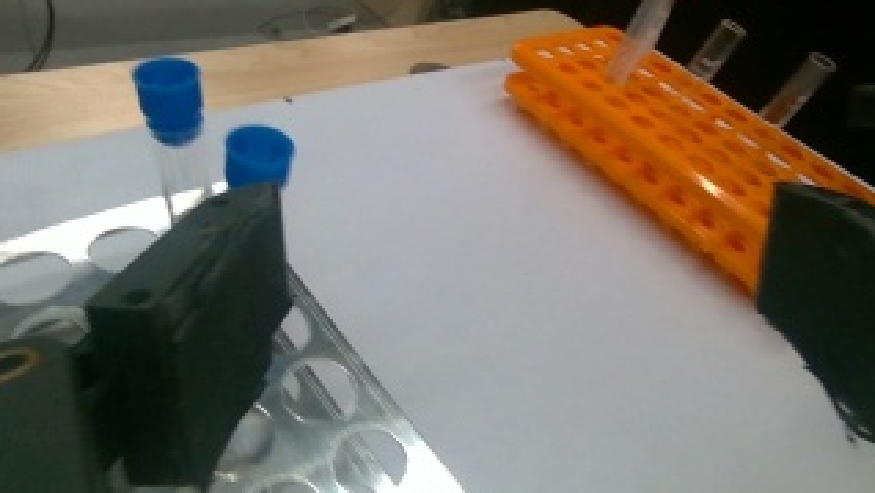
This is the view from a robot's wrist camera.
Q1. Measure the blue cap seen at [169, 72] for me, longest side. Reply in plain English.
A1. About 0.9 inches, I think.

